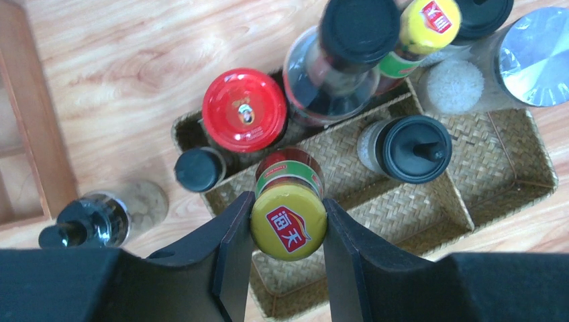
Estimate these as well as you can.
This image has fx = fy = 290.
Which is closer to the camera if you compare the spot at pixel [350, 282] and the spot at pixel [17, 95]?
the spot at pixel [350, 282]
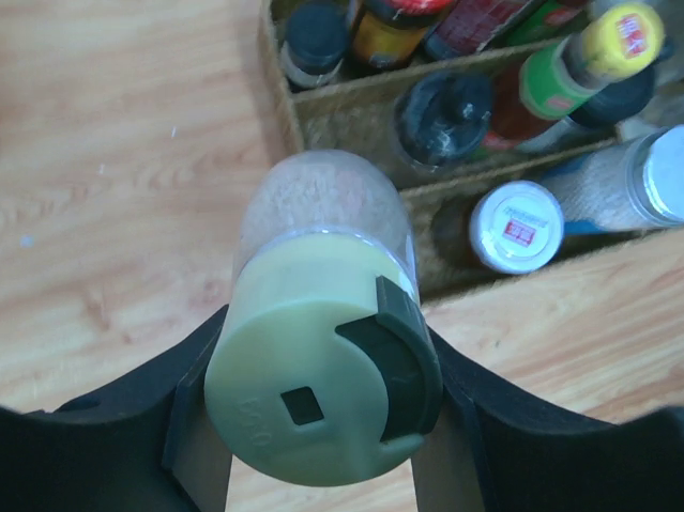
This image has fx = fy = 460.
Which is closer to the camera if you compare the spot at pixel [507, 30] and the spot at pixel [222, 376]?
the spot at pixel [222, 376]
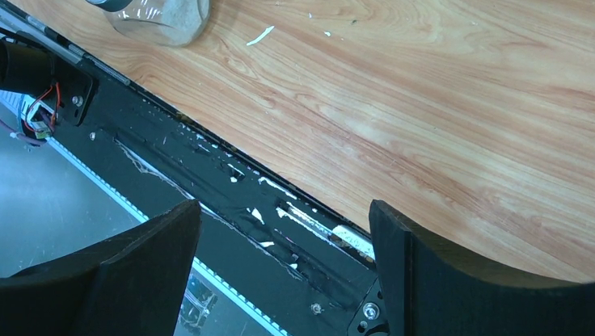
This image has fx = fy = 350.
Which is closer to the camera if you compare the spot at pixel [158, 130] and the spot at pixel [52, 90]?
the spot at pixel [158, 130]
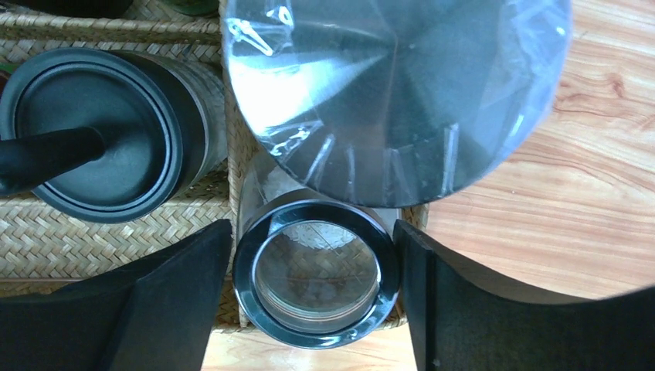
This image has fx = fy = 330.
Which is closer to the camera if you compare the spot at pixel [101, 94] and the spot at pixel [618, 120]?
the spot at pixel [101, 94]
